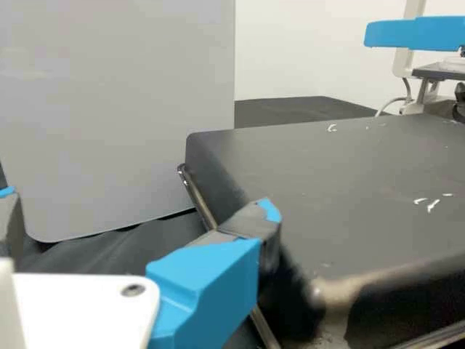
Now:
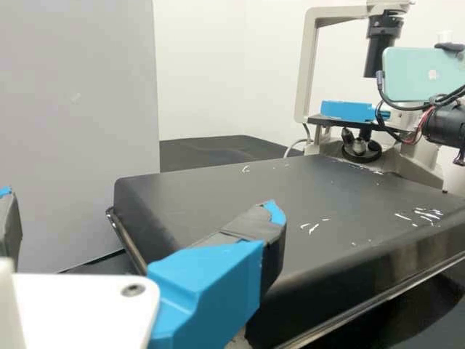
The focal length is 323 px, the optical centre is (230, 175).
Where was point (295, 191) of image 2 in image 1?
[397, 156]
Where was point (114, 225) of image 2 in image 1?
[185, 182]
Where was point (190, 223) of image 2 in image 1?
[268, 186]
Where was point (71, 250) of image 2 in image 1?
[146, 204]
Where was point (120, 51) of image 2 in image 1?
out of view
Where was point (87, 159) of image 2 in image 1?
[162, 112]
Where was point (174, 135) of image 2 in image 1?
[248, 95]
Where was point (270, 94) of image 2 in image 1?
[359, 47]
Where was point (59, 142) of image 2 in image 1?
[134, 93]
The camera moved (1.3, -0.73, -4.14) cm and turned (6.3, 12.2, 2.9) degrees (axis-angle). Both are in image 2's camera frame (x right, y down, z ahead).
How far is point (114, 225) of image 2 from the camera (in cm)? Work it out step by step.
Same point in image 1: (185, 182)
Lens distortion: small
Corrected for the turn = (185, 182) rotated by (-6.3, -12.2, -2.9) degrees = (112, 224)
Shift in x = 112 - 114 = -2 px, too small to triangulate
Estimated depth ~ 38.9 cm
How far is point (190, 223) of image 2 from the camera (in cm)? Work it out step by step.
Same point in image 1: (268, 186)
Lens distortion: small
Corrected for the turn = (268, 186) rotated by (-6.3, -12.2, -2.9) degrees = (200, 222)
Shift in x = 200 - 190 = 10 px
Pixels from centre = 200 - 230 = -30 px
Depth = (focal length * move right - pixels from centre * move ahead) / shift = (323 * 1.3 - (-30) * (-4.14)) / 10 = (419.9 - 124.2) / 10 = 295.7 / 10 = 29.6 cm
